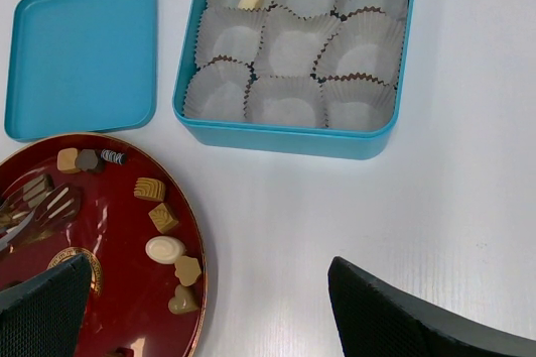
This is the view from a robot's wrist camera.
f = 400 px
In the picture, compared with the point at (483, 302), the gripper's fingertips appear higher.
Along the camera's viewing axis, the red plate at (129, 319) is 38.2 centimetres out.
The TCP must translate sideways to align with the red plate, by 8.1 centimetres left.
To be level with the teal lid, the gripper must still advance 36.9 centimetres.
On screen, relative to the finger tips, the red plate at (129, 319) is lower.
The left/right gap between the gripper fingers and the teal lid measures 14.9 centimetres left.
